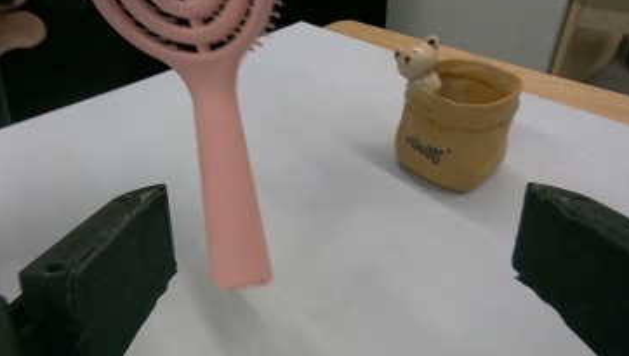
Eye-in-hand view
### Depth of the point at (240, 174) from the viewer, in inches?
6.6 inches

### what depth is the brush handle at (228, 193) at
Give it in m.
0.167 meters

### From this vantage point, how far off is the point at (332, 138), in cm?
36.6 centimeters

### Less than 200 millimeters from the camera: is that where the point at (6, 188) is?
No

